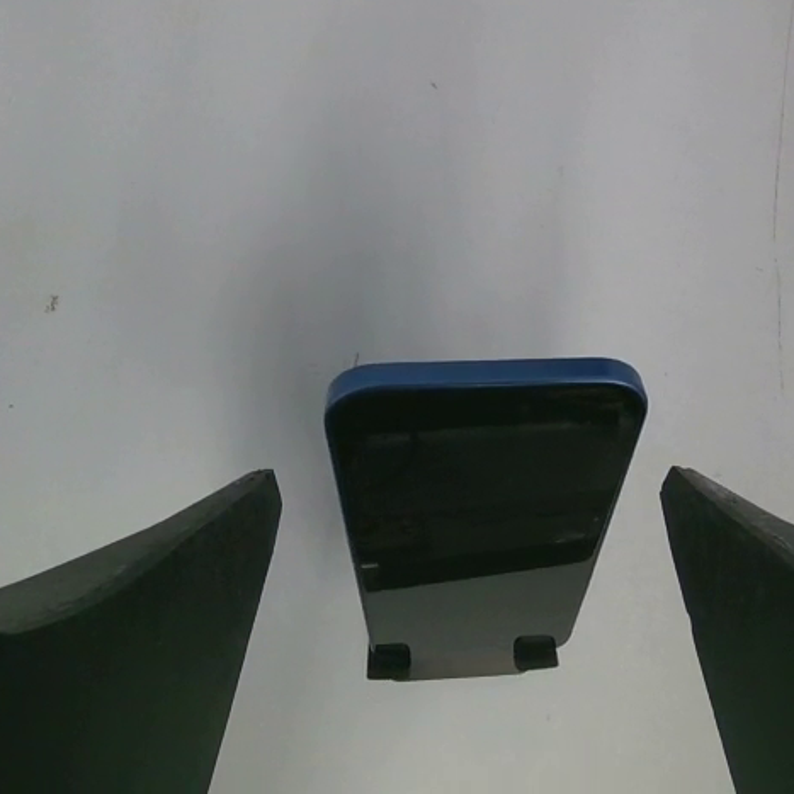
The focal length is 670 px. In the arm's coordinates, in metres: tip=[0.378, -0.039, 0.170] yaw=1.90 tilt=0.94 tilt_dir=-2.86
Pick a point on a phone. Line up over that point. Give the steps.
Phone: pixel (480, 470)
Going straight down, the gripper lands at: (466, 467)
Offset right in the image: about 0.004 m
Offset up in the image: about -0.001 m
Image right, in the arm's axes = (cos(yaw), sin(yaw)) = (cos(1.90), sin(1.90)) = (-0.323, 0.946)
Image up, in the arm's axes = (-sin(yaw), cos(yaw)) = (-0.946, -0.323)
Move = offset right * image right + offset up * image up = 0.004 * (-0.323, 0.946) + (-0.001) * (-0.946, -0.323) = (0.000, 0.004) m
Goal = tip + move = (0.378, -0.039) + (0.000, 0.004) = (0.378, -0.035) m
Distance to move = sqrt(0.000^2 + 0.004^2) = 0.004 m
Already lined up (within 0.02 m)? 0.004 < 0.02, so yes
